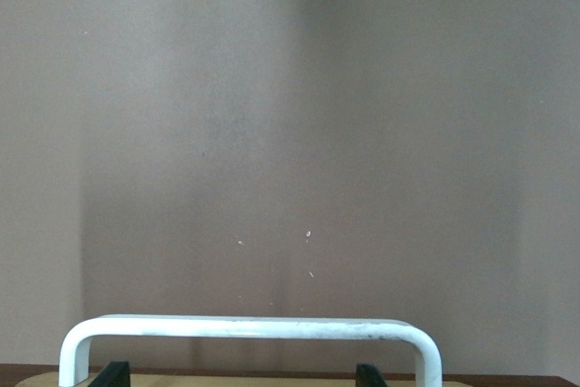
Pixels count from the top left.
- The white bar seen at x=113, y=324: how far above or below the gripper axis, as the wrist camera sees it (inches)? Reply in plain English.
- Looking through the wrist camera, the vertical separation between the gripper's forward line and the white bar seen at x=113, y=324 is 0.8 inches up.
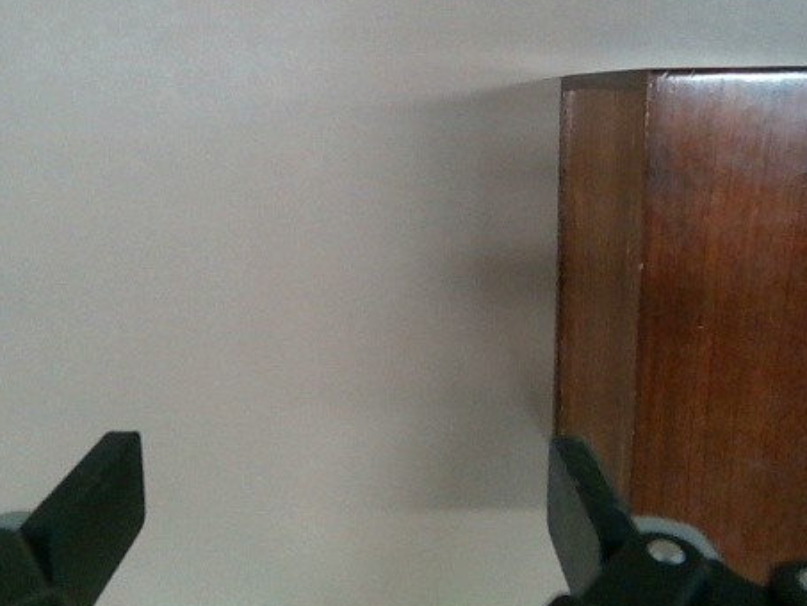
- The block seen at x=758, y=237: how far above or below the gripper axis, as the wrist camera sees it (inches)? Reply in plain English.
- Looking through the wrist camera, the vertical separation between the gripper's forward line and the block seen at x=758, y=237 is 1.0 inches up.
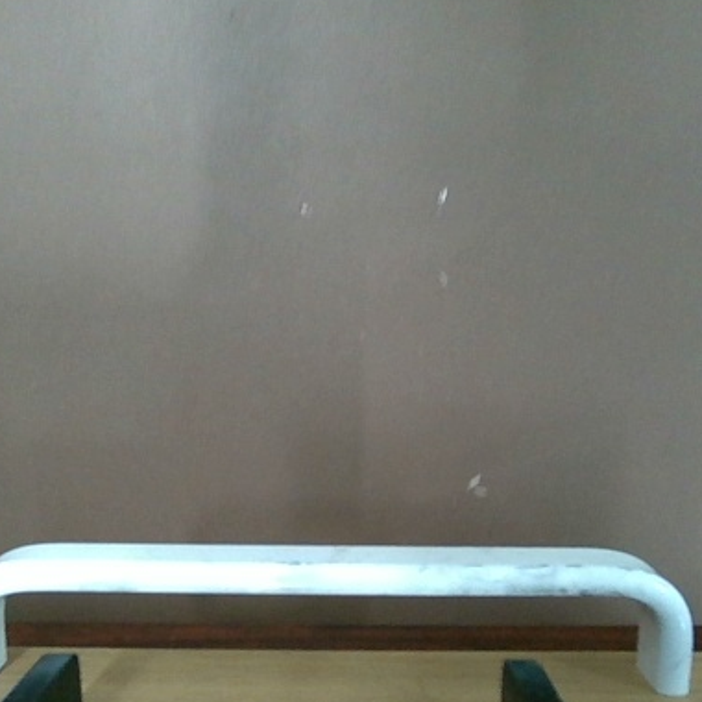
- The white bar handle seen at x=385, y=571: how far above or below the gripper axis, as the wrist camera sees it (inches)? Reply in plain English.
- Looking through the wrist camera, the vertical separation between the gripper's forward line and the white bar handle seen at x=385, y=571 is 1.0 inches up.
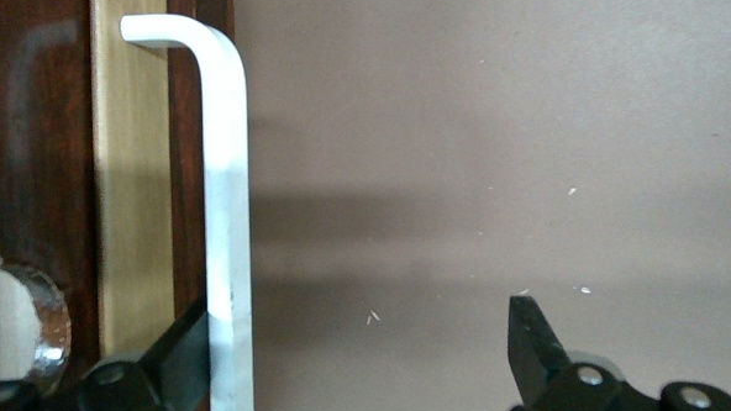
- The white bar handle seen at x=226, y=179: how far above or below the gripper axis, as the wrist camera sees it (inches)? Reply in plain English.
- Looking through the wrist camera, the vertical separation between the gripper's forward line and the white bar handle seen at x=226, y=179 is 2.2 inches up.
